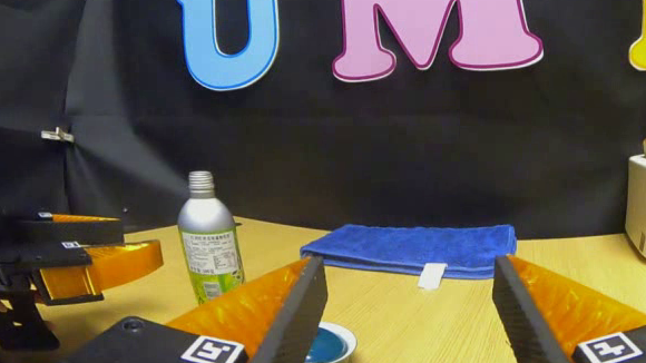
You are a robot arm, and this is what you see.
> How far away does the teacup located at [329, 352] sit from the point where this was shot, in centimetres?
Around 29 cm.
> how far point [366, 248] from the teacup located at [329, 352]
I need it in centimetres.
Roughly 36 cm in a straight line.
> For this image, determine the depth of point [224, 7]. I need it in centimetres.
Estimated at 74 cm.
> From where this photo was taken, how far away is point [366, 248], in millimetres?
Its depth is about 640 mm.
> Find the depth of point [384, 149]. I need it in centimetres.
It's 67 cm away.
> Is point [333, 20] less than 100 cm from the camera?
Yes.
